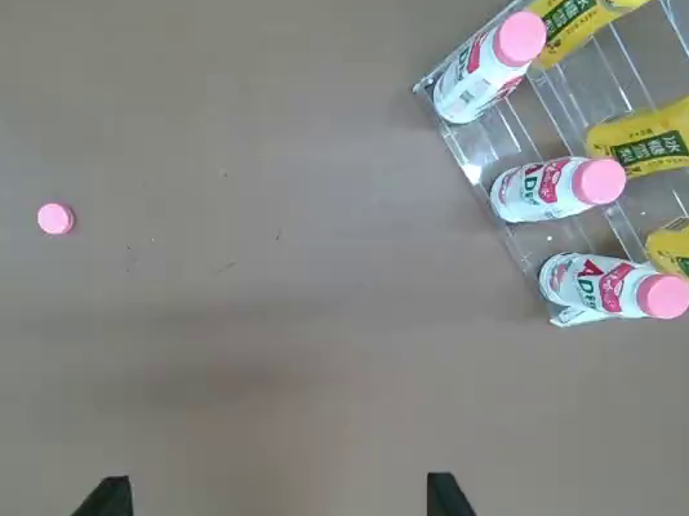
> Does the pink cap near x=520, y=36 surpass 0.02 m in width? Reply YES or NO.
YES
